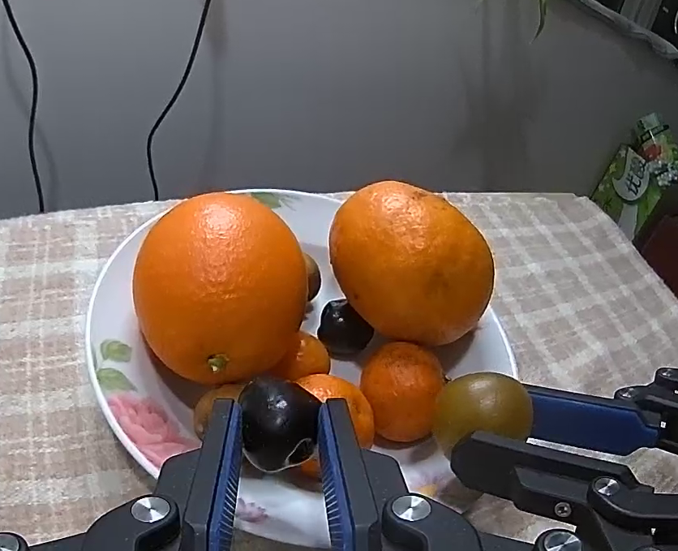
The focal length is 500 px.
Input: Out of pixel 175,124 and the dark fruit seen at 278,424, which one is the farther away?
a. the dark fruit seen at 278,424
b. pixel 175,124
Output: b
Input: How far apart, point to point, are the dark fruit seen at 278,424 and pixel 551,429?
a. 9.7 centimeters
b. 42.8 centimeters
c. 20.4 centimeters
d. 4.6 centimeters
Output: a
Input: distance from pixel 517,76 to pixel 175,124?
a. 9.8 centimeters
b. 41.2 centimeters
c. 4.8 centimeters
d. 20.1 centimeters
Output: b
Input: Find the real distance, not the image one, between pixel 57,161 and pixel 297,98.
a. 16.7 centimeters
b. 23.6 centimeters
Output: b
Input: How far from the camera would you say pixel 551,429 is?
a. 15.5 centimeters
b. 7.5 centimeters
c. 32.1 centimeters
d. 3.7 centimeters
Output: a
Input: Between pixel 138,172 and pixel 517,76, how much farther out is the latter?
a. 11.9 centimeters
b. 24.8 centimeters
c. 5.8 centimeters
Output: a
